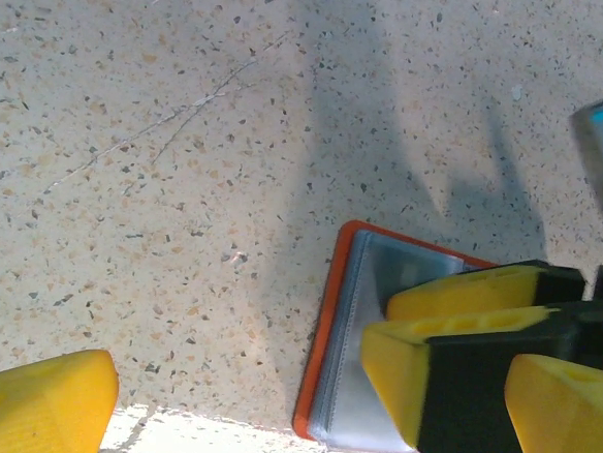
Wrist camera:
Judging by depth only, is the point at (53, 235) nearer to the viewer than the point at (115, 375)?
No
Work out how far the point at (29, 204) is from the camera's viewpoint.
0.150 m.
Taking depth into account, what's the distance between the point at (469, 78) and the point at (115, 375)?
Close to 0.220 m.
Quick one: depth of the point at (490, 291)?
It's about 0.162 m away.
How far away from the viewer does the point at (511, 305) sit?
Roughly 0.159 m.
Given the point at (92, 406) and the point at (469, 78), return the one farther from the camera.
The point at (469, 78) is more distant.
